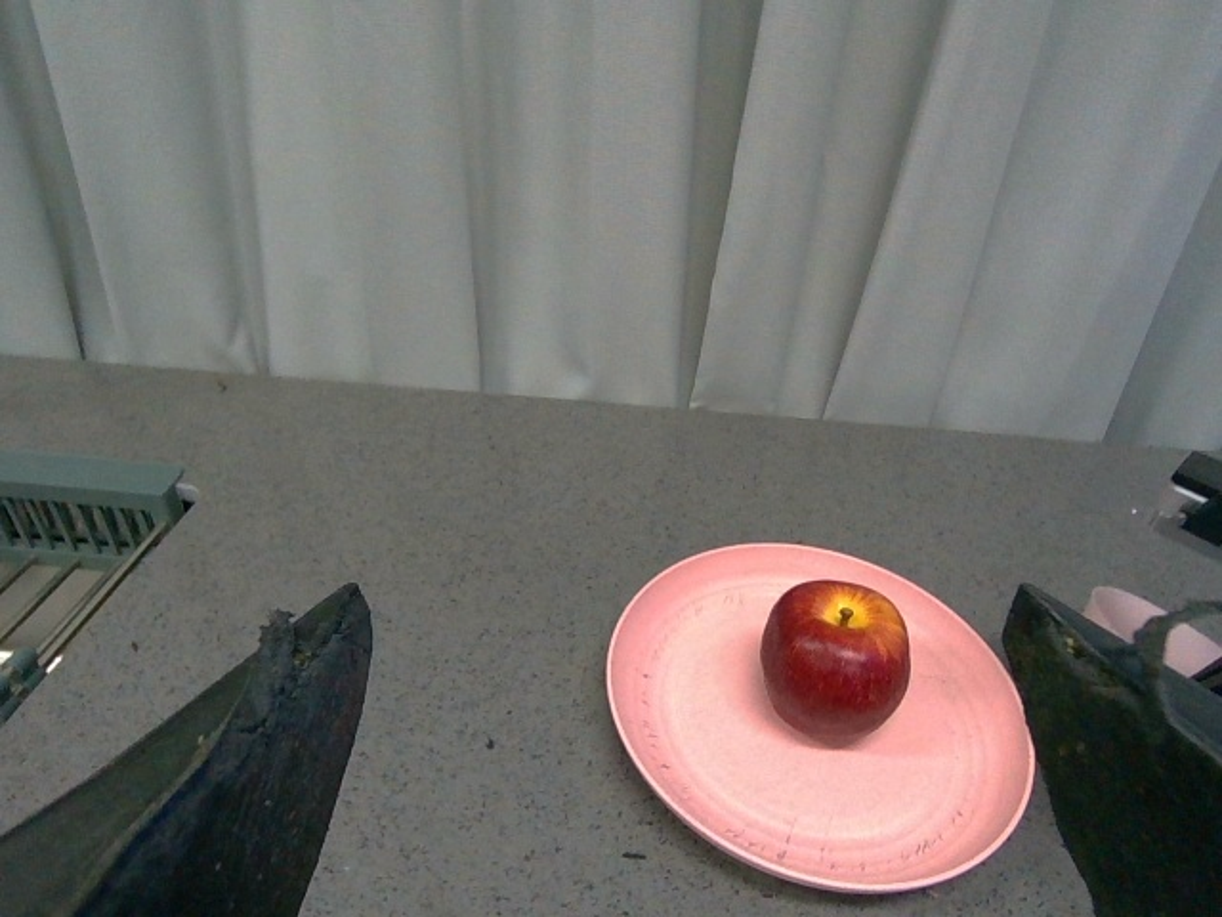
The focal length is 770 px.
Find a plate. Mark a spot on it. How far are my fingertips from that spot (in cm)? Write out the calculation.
Where the fingertips would meet: at (687, 608), depth ≈ 10.2 cm
Plate: at (902, 810), depth ≈ 38.2 cm
Ahead = object depth − fingertip depth = 38.2 − 10.2 = 28.0 cm
Right of the fingertips ≈ 13.7 cm
Down from the fingertips ≈ 15.4 cm
Straight-line distance = √(ahead² + right² + down²) = √(28.0² + 13.7² + 15.4²) = 34.8 cm
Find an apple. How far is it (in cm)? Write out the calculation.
Position in the image: (833, 648)
Edge pixels: (835, 581), (835, 742)
Span in the image = 742 − 581 = 161 px
Actual span ≈ 8.3 cm
Depth = focal length × actual span / span in the image = 770 × 8.3 / 161 = 39.7 cm
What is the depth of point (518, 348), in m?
0.735
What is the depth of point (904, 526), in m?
0.594
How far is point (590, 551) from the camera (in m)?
0.552
